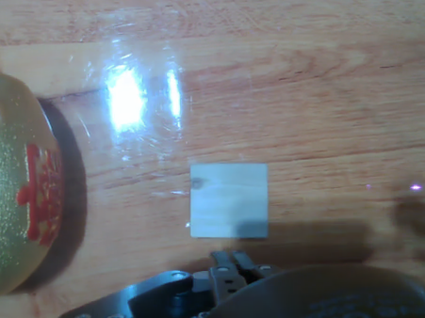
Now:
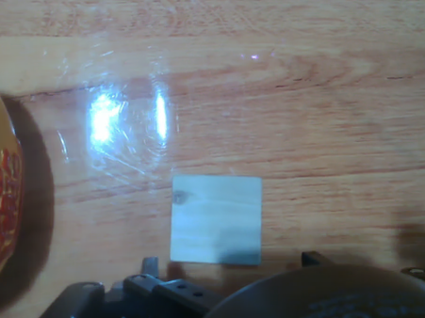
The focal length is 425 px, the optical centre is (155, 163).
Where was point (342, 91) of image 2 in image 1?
[339, 81]
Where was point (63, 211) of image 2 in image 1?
[95, 197]
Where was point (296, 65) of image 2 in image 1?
[297, 59]
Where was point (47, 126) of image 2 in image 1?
[77, 123]
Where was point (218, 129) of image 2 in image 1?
[228, 119]
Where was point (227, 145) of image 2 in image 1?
[237, 133]
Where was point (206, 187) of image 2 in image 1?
[219, 174]
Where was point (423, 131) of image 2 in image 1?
[413, 114]
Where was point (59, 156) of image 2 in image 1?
[89, 149]
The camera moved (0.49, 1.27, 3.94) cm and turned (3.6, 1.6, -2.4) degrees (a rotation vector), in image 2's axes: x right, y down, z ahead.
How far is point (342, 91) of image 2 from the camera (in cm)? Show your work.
Match in image 1: (339, 81)
Lens distortion: small
Without the rotation = (339, 81) rotated by (-3.6, -1.6, 2.4) degrees = (326, 117)
Parallax in y = 117 - 91 = 26 px
Pixels from centre = 117 - 163 = -46 px
Depth = (focal length * move down - pixels from centre * move ahead) / parallax = (425 * 1.27 - (-46) * 3.94) / 26 = (539.75 - (-181.24)) / 26 = 720.99 / 26 = 27.7 cm
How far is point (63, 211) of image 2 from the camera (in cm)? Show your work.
Match in image 1: (95, 197)
Lens distortion: small
Without the rotation = (95, 197) rotated by (-3.6, -1.6, 2.4) degrees = (80, 221)
Parallax in x = 80 - 63 = 17 px
Pixels from centre = 80 - 155 = -75 px
Depth = (focal length * move right - pixels from centre * move ahead) / parallax = (425 * 0.49 - (-75) * 3.94) / 17 = (208.25 - (-295.5)) / 17 = 503.75 / 17 = 29.6 cm
